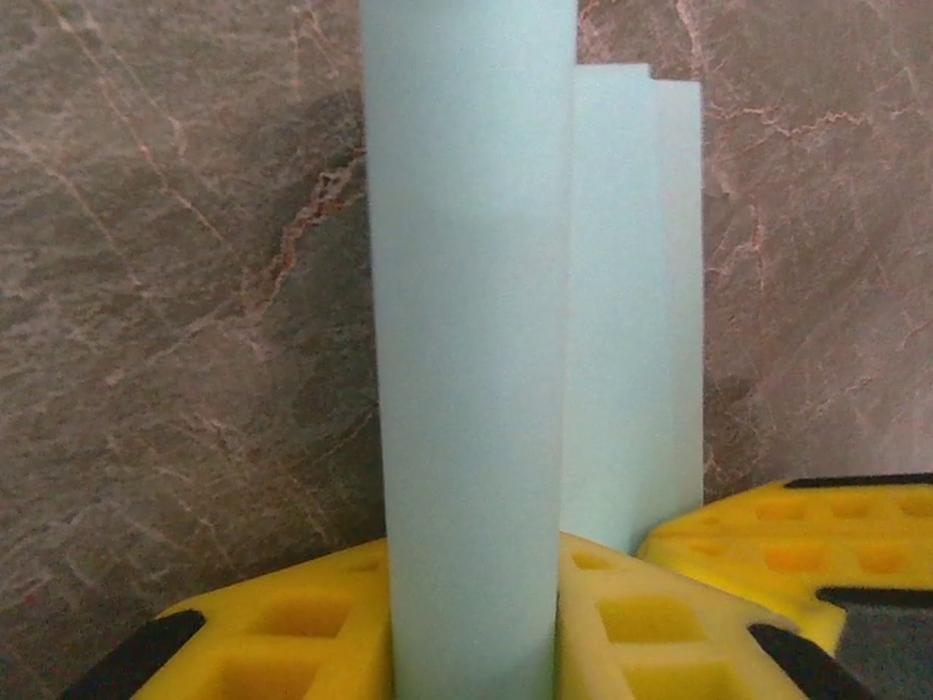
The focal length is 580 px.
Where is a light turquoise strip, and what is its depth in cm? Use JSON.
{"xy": [468, 79], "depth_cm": 4.4}
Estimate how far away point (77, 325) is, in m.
0.07
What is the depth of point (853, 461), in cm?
16.1
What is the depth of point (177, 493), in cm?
7.5
